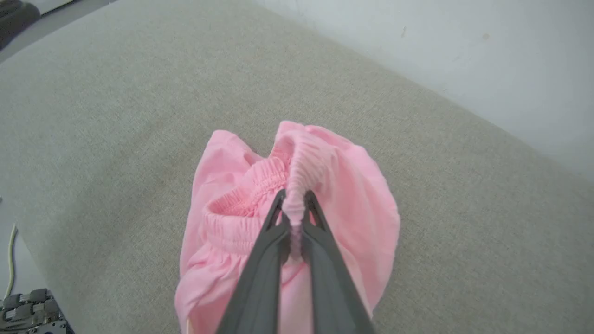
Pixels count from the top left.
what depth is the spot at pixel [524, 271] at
approx. 19.6 centimetres
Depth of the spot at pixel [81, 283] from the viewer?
approx. 20.3 centimetres
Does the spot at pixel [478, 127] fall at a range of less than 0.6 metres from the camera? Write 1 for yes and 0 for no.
1
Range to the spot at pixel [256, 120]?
approx. 26.7 centimetres
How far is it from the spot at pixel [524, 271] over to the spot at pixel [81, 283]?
approx. 40.5 centimetres
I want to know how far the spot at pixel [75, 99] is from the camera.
approx. 29.6 centimetres
